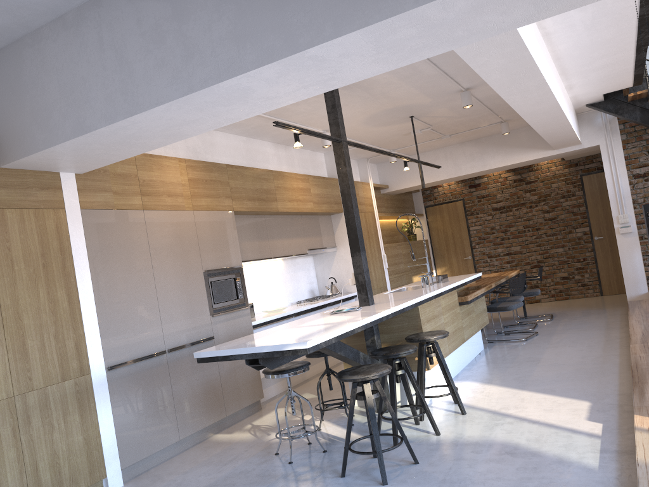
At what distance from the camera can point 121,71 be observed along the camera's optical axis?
118 inches

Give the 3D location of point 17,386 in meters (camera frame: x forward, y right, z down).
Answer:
(3.43, -1.87, 0.82)

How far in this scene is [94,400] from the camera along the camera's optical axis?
3.88 metres

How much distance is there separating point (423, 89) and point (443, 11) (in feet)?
11.0

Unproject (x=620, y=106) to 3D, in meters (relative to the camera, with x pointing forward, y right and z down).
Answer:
(7.45, 3.92, -1.92)

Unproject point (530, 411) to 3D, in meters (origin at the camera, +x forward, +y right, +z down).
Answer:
(4.11, 1.51, 1.17)

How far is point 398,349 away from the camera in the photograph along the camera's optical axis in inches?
158

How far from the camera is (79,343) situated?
12.6 ft

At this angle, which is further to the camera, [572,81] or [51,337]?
[572,81]

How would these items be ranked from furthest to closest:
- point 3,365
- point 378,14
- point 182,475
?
1. point 182,475
2. point 3,365
3. point 378,14

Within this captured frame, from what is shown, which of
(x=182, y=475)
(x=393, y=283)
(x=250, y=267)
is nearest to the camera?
(x=182, y=475)

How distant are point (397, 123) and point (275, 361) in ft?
14.1

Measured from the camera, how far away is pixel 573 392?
4.42 metres

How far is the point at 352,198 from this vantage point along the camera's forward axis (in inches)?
188

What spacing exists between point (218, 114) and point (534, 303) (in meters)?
8.46

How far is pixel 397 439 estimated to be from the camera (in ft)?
12.6

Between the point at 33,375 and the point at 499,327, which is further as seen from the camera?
the point at 499,327

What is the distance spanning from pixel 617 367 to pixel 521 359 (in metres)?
1.08

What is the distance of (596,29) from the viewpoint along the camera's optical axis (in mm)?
4673

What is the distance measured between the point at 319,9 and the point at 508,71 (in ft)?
6.46

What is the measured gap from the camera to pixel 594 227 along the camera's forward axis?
9.67 meters

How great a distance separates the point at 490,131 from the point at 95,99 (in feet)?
21.4

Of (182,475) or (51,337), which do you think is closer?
(51,337)
